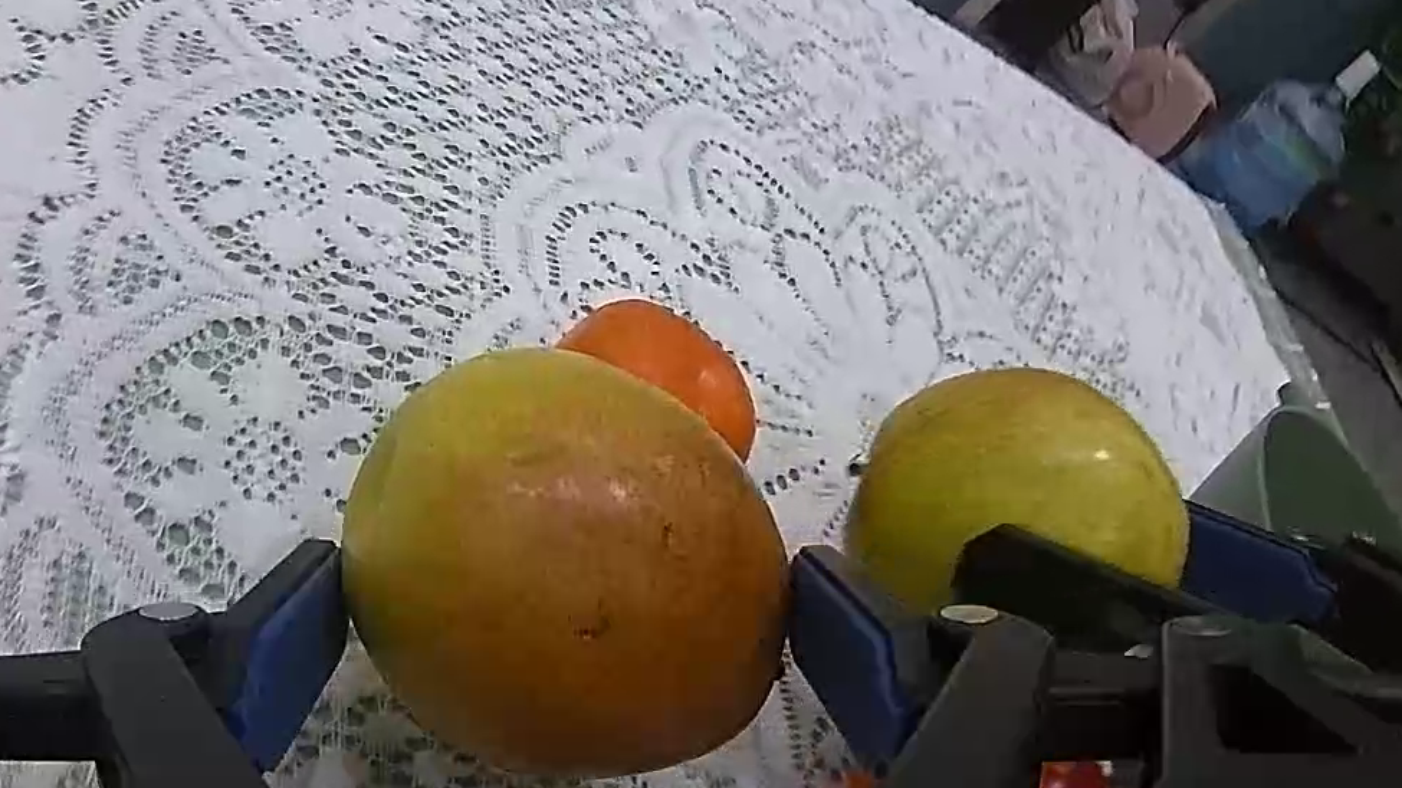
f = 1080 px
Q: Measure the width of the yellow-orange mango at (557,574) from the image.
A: 5.8 centimetres
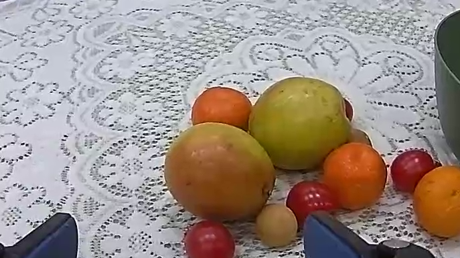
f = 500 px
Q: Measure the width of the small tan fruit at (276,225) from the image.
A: 2.6 centimetres
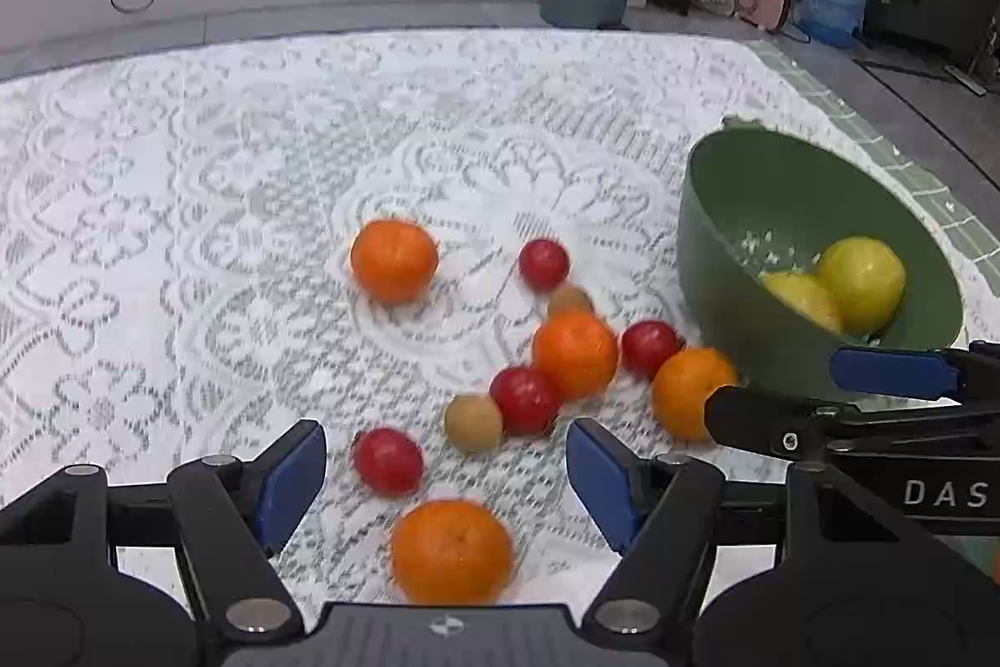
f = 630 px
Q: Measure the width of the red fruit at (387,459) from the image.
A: 3.0 centimetres
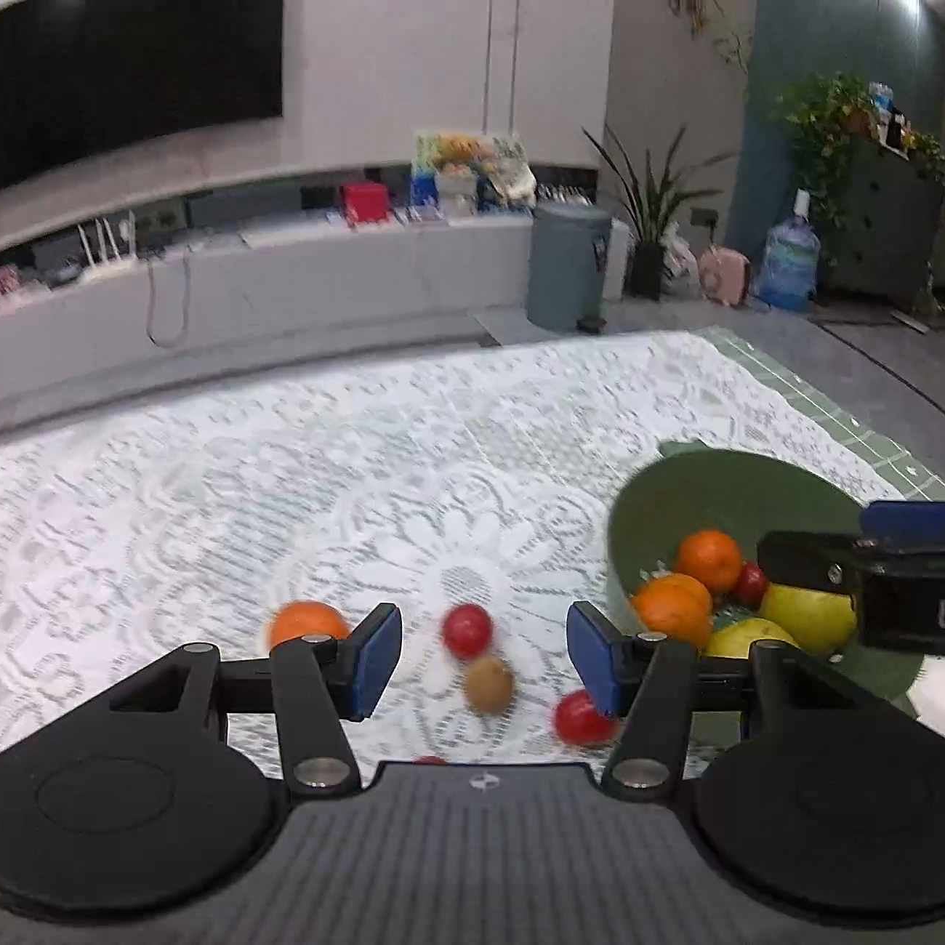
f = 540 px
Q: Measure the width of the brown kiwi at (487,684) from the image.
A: 2.6 centimetres
